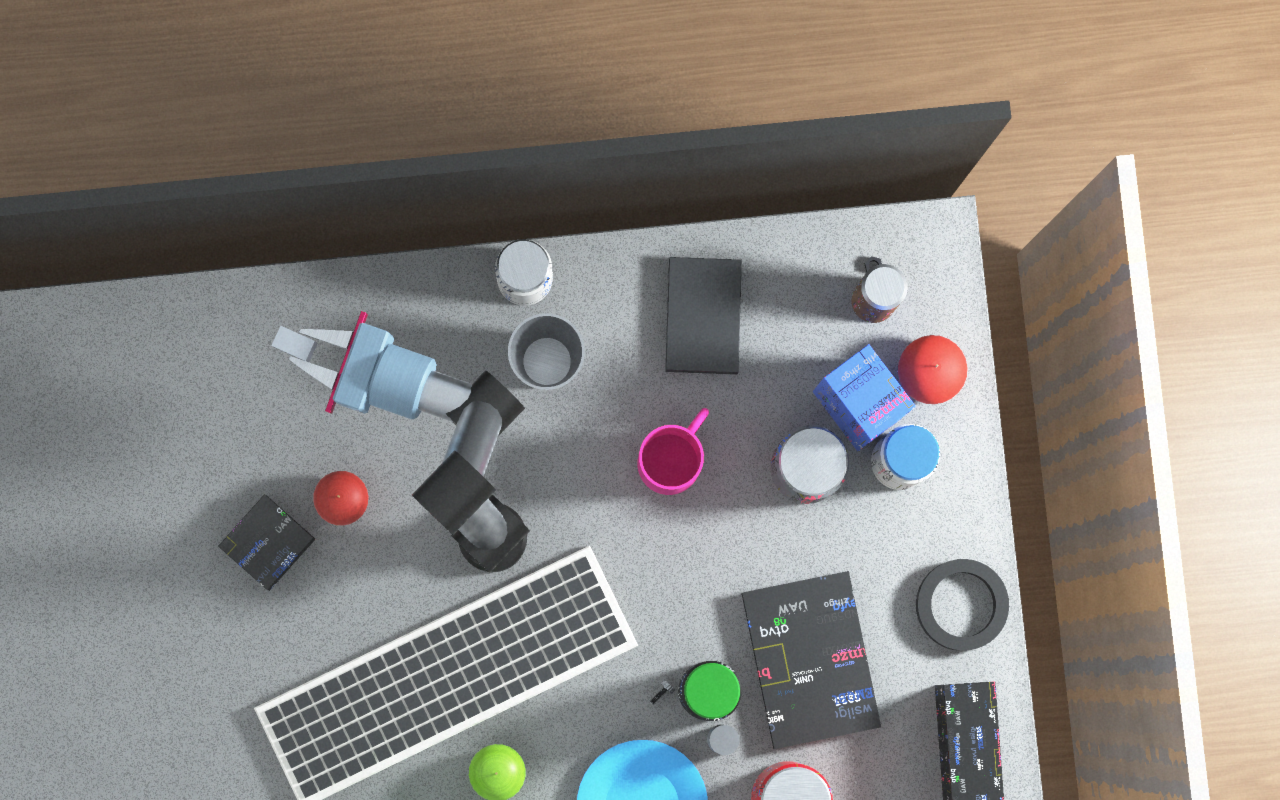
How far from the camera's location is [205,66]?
172.41 inches

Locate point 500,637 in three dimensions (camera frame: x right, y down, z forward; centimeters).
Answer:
(-16.3, 27.7, 362.3)

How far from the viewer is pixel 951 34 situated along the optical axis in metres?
4.407

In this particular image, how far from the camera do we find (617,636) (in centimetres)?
362.3

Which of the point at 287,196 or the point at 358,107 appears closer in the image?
the point at 287,196

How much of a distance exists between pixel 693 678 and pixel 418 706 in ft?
1.111

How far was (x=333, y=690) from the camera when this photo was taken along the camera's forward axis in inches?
142.12

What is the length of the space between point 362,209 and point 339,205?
50 mm

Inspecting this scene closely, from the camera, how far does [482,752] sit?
3.578m

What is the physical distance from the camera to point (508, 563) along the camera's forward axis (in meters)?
3.611

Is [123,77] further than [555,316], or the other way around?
[123,77]

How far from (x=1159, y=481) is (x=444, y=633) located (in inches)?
33.25

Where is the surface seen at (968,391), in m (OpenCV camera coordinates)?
(0.389, -0.010, 3.676)

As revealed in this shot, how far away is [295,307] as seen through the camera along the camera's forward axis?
3668mm

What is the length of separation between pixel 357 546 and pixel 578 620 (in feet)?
0.900

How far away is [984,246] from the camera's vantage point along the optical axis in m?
4.379

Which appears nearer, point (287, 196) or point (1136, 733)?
point (287, 196)
